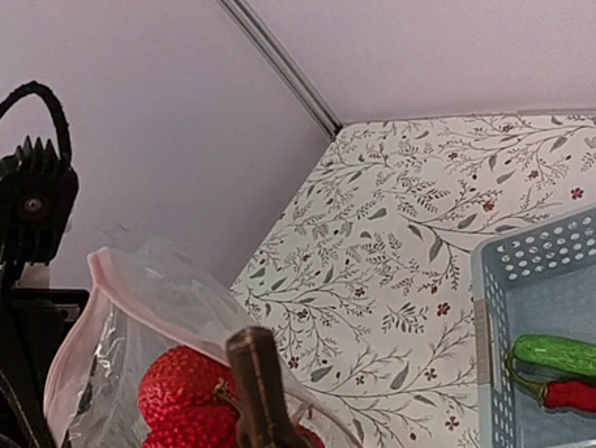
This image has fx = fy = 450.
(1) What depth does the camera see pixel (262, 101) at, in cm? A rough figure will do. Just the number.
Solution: 84
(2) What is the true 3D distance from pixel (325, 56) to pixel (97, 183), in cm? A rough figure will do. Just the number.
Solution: 46
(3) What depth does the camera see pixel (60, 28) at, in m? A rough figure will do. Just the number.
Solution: 0.58
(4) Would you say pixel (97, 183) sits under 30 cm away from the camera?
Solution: no
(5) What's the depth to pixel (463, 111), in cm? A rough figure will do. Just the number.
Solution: 69
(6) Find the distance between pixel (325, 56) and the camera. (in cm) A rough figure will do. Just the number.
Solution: 78
